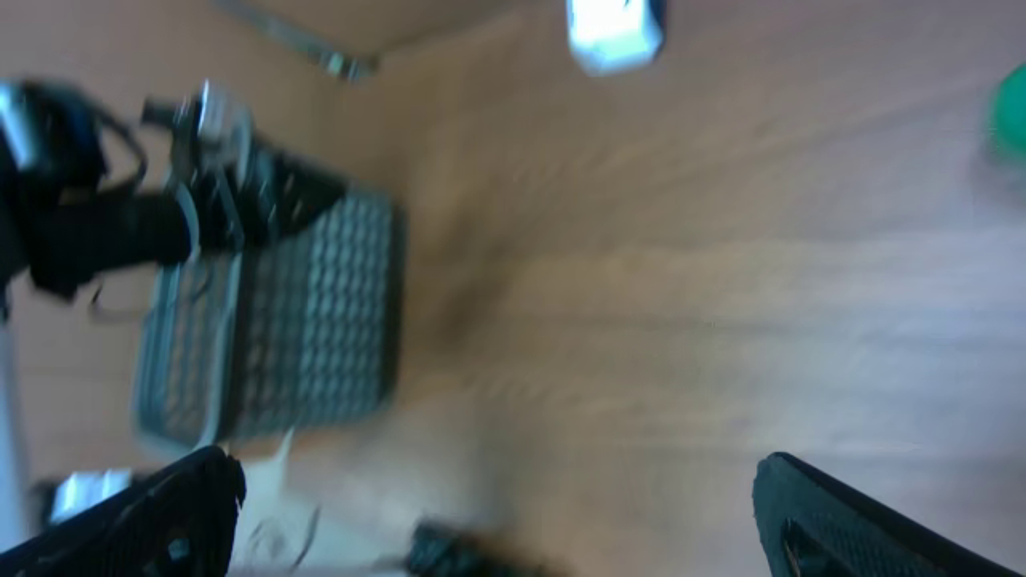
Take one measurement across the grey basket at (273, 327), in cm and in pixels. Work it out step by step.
Physical span ≈ 38.0 cm
Opposite edges: (143, 342), (397, 297)
Apparent span = sqrt((397 - 143)^2 + (342 - 297)^2) = 258 px
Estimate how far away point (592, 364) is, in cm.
58.3
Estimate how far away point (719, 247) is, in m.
0.511
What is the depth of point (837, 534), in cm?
7.1
